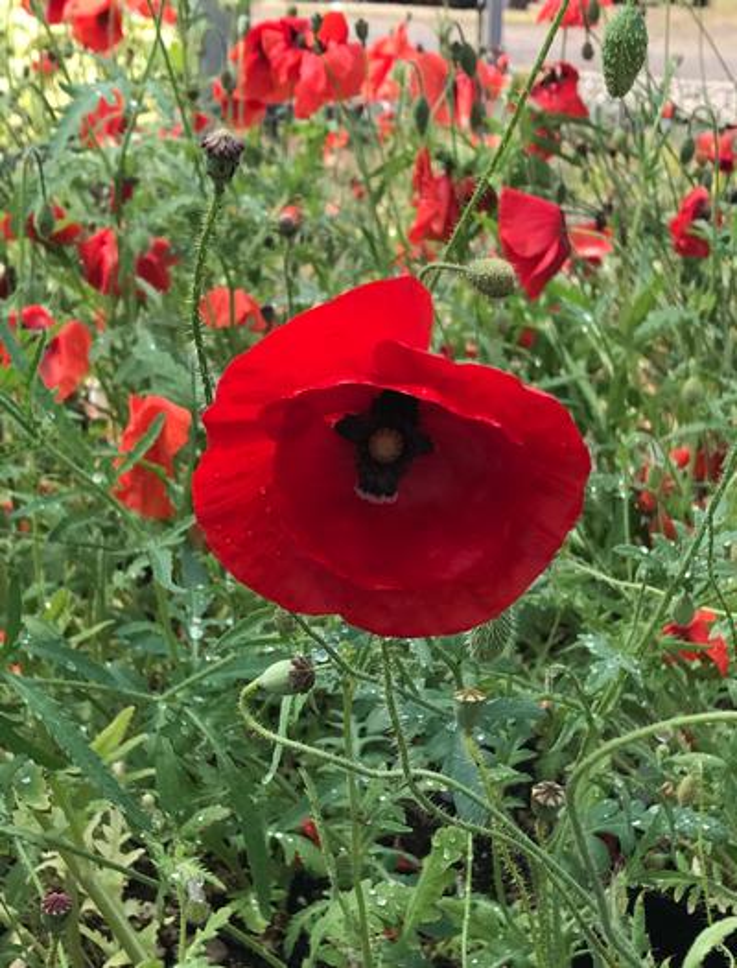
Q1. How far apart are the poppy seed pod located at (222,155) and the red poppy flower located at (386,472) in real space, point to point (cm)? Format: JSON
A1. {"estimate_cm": 7.7}

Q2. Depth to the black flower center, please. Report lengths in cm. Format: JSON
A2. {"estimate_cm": 47.2}

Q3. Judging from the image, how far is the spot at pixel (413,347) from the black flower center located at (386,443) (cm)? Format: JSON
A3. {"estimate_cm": 4.9}

